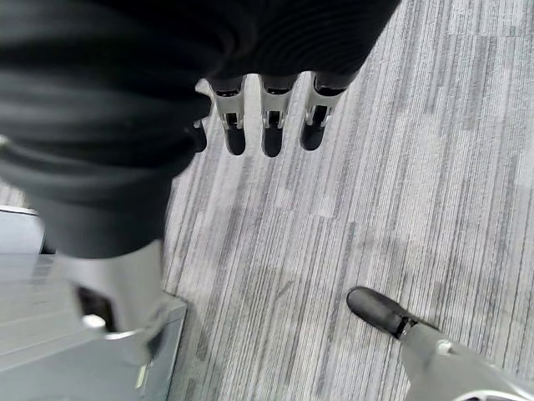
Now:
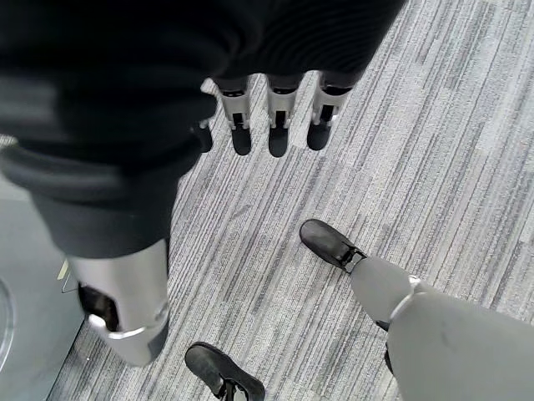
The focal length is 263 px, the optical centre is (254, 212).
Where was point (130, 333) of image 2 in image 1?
on the gripper
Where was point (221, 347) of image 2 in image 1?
out of view
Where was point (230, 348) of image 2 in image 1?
out of view
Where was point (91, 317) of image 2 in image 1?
on the gripper
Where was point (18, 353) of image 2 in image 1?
out of view
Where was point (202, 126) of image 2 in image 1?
on the gripper
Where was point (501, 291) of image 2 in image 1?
out of view
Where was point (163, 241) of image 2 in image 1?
on the gripper
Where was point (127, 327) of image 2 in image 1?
on the gripper
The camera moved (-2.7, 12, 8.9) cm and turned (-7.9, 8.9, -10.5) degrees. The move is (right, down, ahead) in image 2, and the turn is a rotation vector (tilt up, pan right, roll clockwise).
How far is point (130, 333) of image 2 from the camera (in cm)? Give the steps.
Match in image 1: it moves with the camera, so can't triangulate
Estimated depth ≈ 7.3 cm
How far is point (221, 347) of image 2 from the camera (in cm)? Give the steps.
Match in image 1: out of view, so can't triangulate
Estimated depth ≈ 56.6 cm
